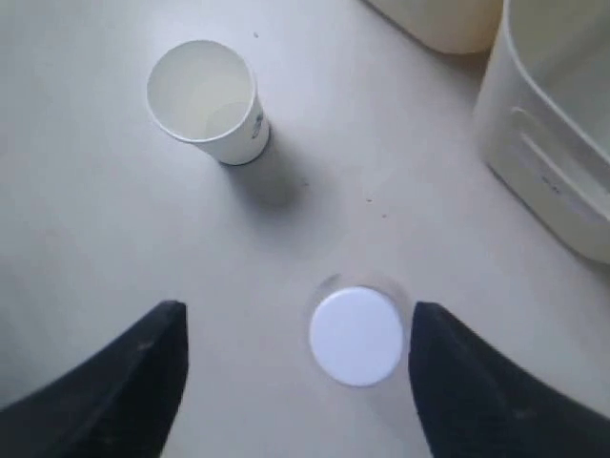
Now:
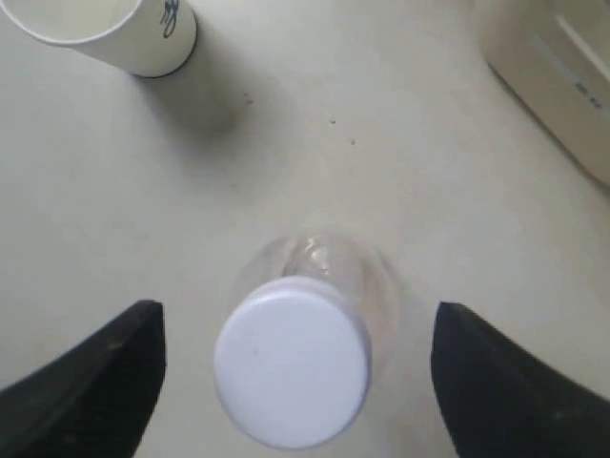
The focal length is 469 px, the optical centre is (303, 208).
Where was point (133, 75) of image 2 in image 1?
[221, 163]
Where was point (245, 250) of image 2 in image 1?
[298, 297]
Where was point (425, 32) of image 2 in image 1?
[438, 138]
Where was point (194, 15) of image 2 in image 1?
[268, 123]
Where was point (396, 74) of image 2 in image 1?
[417, 167]
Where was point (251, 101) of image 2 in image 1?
[307, 184]
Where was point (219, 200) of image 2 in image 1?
[279, 257]
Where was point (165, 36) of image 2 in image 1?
[253, 137]
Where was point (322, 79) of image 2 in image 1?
[361, 169]
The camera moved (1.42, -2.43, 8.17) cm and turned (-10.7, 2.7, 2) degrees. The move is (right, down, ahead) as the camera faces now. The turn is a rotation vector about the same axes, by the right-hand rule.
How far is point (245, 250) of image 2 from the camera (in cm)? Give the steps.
Match in image 1: (298, 297)
Lens distortion: small
Corrected for the turn = (298, 297) rotated by (10.7, -2.7, -2) degrees = (278, 209)
Parallax in y = 209 - 250 = -41 px
Pixels from centre = 209 - 208 = 1 px
Depth = (focal length * move down - pixels from centre * move ahead) / parallax = (469 * (-2.43) - 1 * 8.17) / (-41) = (-1139.67 - 8.17) / (-41) = -1147.84 / (-41) = 28.0 cm
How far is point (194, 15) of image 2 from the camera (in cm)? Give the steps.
Match in image 1: (268, 123)
Lens distortion: small
Corrected for the turn = (268, 123) rotated by (10.7, -2.7, -2) degrees = (238, 29)
Parallax in x = 238 - 194 = 44 px
Pixels from centre = 238 - 303 = -65 px
Depth = (focal length * move right - pixels from centre * move ahead) / parallax = (469 * 1.42 - (-65) * 8.17) / 44 = (665.98 - (-531.05)) / 44 = 1197.03 / 44 = 27.2 cm
